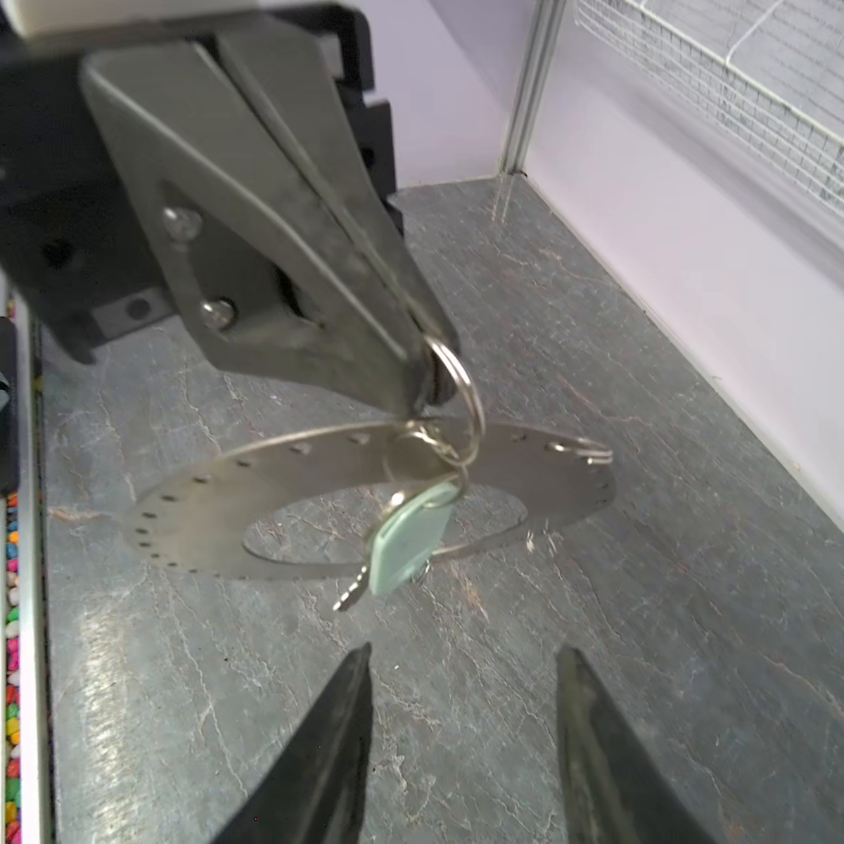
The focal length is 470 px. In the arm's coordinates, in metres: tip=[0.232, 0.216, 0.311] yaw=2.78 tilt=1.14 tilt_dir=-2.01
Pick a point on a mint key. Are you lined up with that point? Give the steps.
Mint key: at (410, 536)
Where the gripper would land if lowered straight down: (381, 765)
Error right in the picture: about -0.012 m (as if seen from straight overhead; perspective puts the point's pixel right of the landing spot)
Error up in the picture: about 0.022 m
Picture right, in the arm's axes = (cos(yaw), sin(yaw)) = (cos(2.78), sin(2.78)) = (-0.935, 0.354)
Picture up, in the arm's axes = (-sin(yaw), cos(yaw)) = (-0.354, -0.935)
Move = error right * picture right + error up * picture up = -0.012 * (-0.935, 0.354) + 0.022 * (-0.354, -0.935) = (0.003, -0.025) m
New position = tip + move = (0.232, 0.216) + (0.003, -0.025) = (0.235, 0.191) m
Length of the move = sqrt(0.003^2 + (-0.025)^2) = 0.025 m
Lined up (within 0.02 m)? 0.025 >= 0.02, so no
